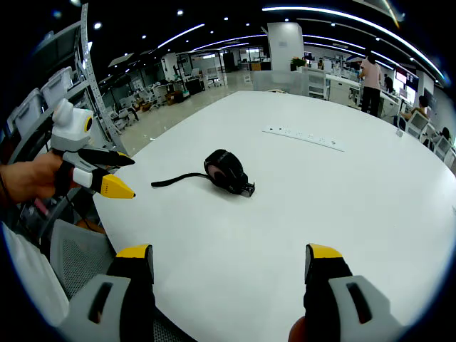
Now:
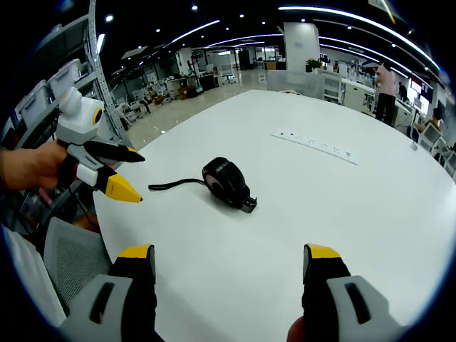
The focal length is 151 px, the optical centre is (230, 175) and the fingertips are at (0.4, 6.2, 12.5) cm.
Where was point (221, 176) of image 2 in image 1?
[223, 164]
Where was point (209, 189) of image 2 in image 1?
[211, 180]
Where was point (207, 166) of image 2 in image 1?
[209, 157]
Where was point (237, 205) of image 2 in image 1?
[237, 191]
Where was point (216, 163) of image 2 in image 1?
[217, 154]
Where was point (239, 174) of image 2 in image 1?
[238, 162]
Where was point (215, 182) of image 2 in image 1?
[217, 170]
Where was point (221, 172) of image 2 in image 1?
[223, 161]
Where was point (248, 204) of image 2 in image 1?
[247, 189]
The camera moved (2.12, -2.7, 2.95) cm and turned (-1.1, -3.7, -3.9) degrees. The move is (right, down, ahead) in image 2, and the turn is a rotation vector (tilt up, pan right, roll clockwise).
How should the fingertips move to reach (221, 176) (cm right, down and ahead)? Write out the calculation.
In image 1: (223, 164)
Lens distortion: small
With the camera's turn undone = (223, 164) rotated by (1.1, 3.7, 3.9) degrees = (234, 161)
Parallax in y = 161 - 176 = -15 px
Pixels from centre = 161 - 175 = -14 px
Depth = (focal length · move down - pixels from centre · move ahead) / parallax = (151 · (-2.7) - (-14) · 2.95) / (-15) = (-407.7 - (-41.3)) / (-15) = -366.4 / (-15) = 24.4 cm
Right of the camera = (x - centre x) · depth / focal length = (221 - 230) · 24.4 / 151 = -1.5 cm
Down from the camera = (y - centre y) · depth / focal length = (176 - 175) · 24.4 / 151 = 0.2 cm
From the fingertips = (right, down, depth) - fingertips = (-1.5, 0.2, 24.4) - (0.4, 6.2, 12.5) = (-1.9, -6.0, 11.9) cm
Is that point where the fingertips would close? no
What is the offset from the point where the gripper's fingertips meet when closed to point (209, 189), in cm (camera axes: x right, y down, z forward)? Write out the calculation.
In image 1: (211, 180)
Lens distortion: small
With the camera's turn undone = (211, 180) rotated by (1.1, 3.7, 3.9) degrees = (221, 176)
Parallax in y = 176 - 189 = -13 px
Pixels from centre = 176 - 175 = 1 px
Depth = (focal length · move down - pixels from centre · move ahead) / parallax = (151 · (-2.7) - 1 · 2.95) / (-13) = (-407.7 - 2.95) / (-13) = -410.65 / (-13) = 31.6 cm
Right of the camera = (x - centre x) · depth / focal length = (209 - 230) · 31.6 / 151 = -4.4 cm
Down from the camera = (y - centre y) · depth / focal length = (189 - 175) · 31.6 / 151 = 2.9 cm
From the fingertips = (right, down, depth) - fingertips = (-4.4, 2.9, 31.6) - (0.4, 6.2, 12.5) = (-4.8, -3.3, 19.1) cm
Is that point where the fingertips would close? no
